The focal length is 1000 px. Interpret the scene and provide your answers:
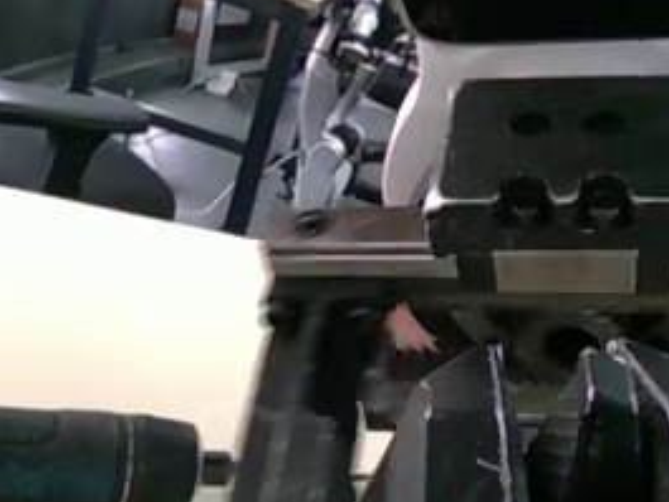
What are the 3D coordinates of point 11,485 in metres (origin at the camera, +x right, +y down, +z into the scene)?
(-0.115, 0.085, 0.375)

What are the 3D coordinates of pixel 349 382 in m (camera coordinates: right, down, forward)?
(0.002, 0.018, 0.142)

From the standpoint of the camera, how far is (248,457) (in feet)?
0.437

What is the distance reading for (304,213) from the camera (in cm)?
14.3

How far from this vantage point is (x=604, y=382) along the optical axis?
0.250 ft

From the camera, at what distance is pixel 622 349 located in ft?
0.283

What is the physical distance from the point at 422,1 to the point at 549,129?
0.023m

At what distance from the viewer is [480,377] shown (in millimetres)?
81

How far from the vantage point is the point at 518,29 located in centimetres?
12.9

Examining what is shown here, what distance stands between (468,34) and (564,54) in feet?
0.042

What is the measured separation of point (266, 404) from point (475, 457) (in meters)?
0.071

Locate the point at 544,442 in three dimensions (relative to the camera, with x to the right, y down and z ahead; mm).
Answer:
(17, 15, 77)

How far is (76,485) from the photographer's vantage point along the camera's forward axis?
0.381 metres

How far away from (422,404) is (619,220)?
49mm

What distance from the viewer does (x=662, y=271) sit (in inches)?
4.70

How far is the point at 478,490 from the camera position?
0.066 m

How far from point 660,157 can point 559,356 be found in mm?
32
